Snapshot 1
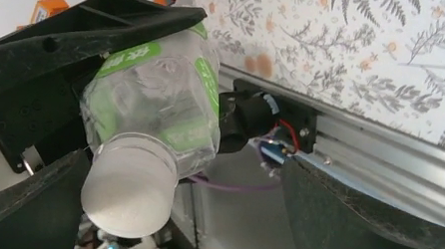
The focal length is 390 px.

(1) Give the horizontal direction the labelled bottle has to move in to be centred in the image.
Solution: right
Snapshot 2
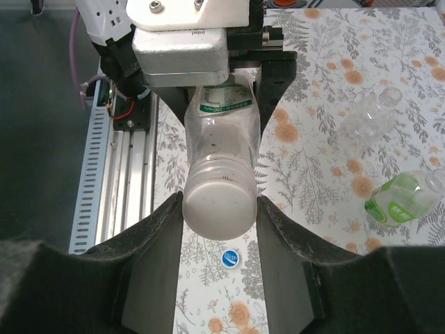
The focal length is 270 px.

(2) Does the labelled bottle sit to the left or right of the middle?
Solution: right
